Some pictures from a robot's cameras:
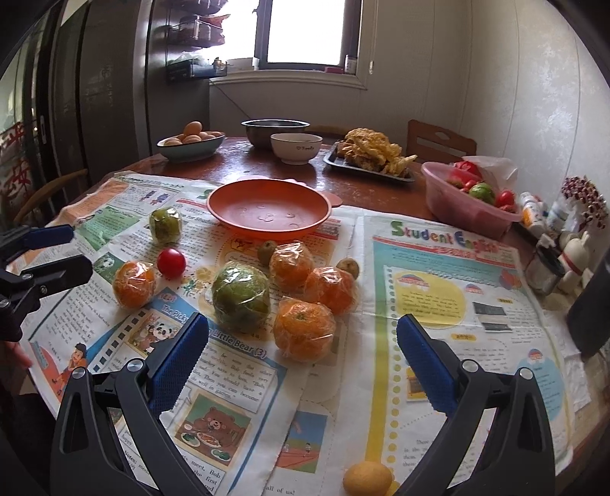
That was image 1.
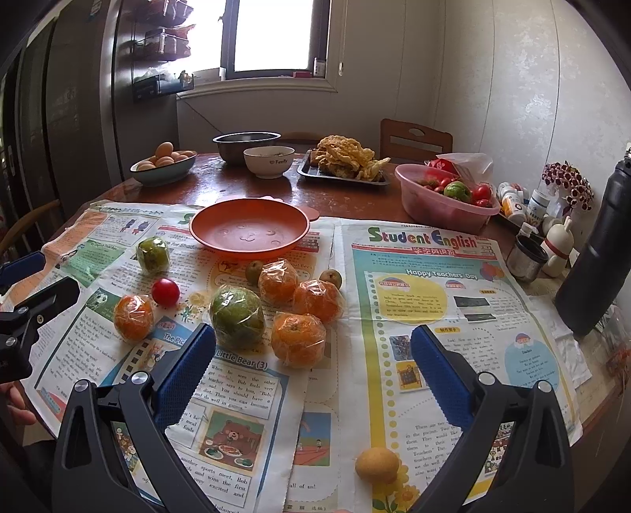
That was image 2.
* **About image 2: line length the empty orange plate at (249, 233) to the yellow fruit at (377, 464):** 29 cm
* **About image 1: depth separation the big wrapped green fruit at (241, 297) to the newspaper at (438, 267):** 10 cm
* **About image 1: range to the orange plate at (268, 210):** 30 cm
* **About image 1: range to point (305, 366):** 15 cm
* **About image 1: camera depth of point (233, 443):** 10 cm
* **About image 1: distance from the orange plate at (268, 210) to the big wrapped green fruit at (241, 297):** 18 cm
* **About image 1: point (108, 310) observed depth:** 16 cm
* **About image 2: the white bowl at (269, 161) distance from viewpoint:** 46 cm
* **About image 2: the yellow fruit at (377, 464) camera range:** 10 cm
